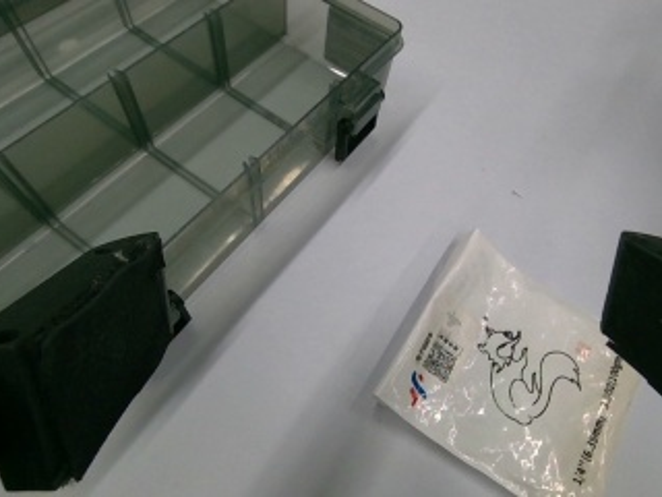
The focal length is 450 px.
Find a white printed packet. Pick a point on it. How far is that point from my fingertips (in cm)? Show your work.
Where the fingertips would meet: at (398, 256), depth ≈ 11.2 cm
White printed packet: at (507, 382), depth ≈ 16.2 cm
Forward = object depth − fingertip depth = 16.2 − 11.2 = 5.0 cm
Right of the fingertips ≈ 4.4 cm
Down from the fingertips ≈ 4.6 cm
Total distance = √(forward² + right² + down²) = √(5.0² + 4.4² + 4.6²) = 8.1 cm
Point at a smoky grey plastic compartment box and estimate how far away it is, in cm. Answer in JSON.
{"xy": [127, 117], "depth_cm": 17.4}
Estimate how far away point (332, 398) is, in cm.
15.7
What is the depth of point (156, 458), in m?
0.14
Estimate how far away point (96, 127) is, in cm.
16.5
